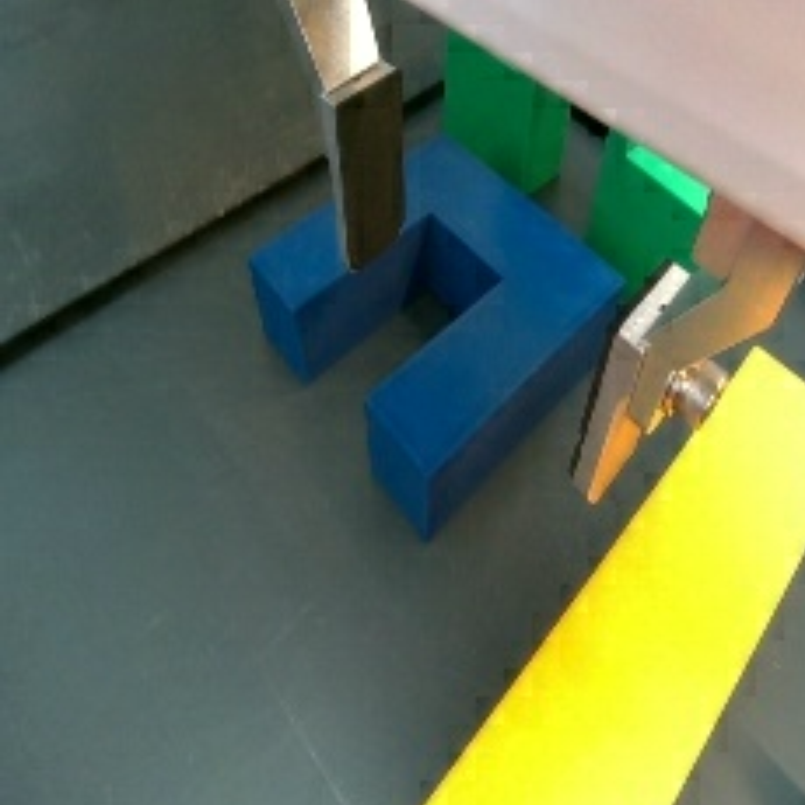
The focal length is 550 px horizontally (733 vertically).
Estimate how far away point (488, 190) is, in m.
0.223
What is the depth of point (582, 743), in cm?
12.1
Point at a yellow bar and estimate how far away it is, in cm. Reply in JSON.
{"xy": [575, 771], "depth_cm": 11.8}
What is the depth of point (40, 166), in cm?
21.0
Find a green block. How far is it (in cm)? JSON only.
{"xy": [498, 113], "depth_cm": 25.9}
